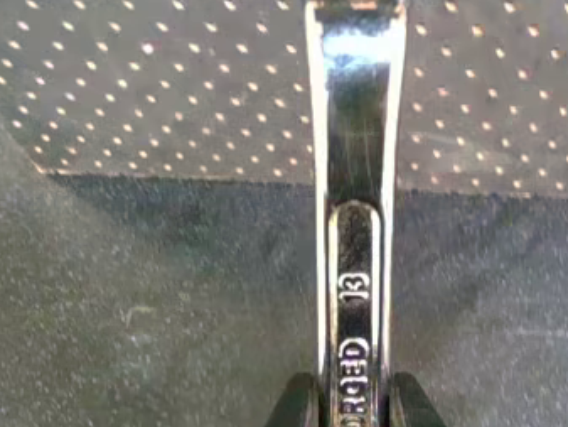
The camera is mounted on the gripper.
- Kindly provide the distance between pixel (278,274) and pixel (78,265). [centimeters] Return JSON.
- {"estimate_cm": 13.6}
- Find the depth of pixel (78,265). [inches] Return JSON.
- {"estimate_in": 14.9}
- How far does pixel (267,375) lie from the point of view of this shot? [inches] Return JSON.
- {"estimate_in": 12.6}
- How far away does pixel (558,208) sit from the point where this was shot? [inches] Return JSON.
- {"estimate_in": 13.1}
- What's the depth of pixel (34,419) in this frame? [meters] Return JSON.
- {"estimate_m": 0.335}
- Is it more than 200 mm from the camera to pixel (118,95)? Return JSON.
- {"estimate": true}
